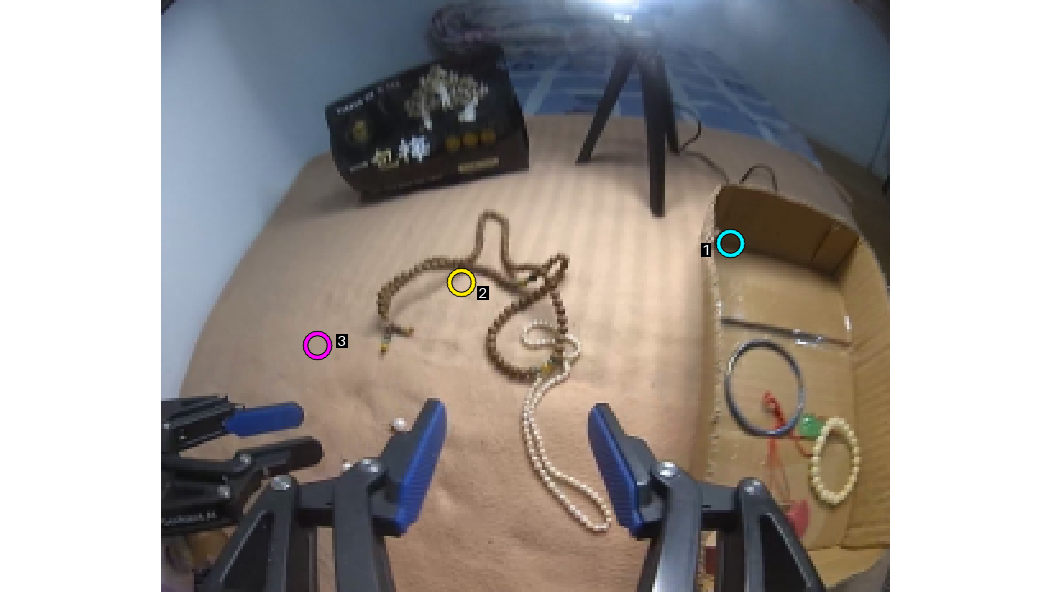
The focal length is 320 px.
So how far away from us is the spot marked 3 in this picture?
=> 25.7 cm or so.
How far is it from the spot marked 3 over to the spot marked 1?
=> Close to 39.6 cm.
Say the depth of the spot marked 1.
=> Estimated at 23.2 cm.
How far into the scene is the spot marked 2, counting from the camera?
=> It's about 26.7 cm away.
